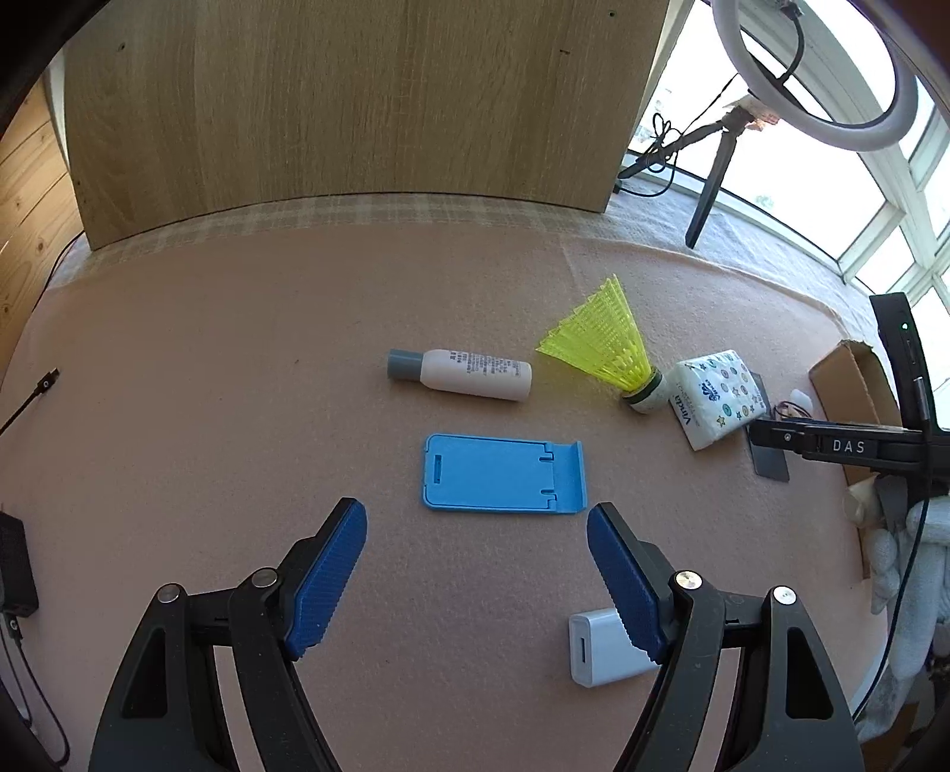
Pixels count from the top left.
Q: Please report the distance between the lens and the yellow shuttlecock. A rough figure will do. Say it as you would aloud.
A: Eighteen centimetres.
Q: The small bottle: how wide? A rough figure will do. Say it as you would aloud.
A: Two centimetres.
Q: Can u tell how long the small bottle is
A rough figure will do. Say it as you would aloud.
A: Seven centimetres.
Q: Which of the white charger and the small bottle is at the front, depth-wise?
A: The white charger.
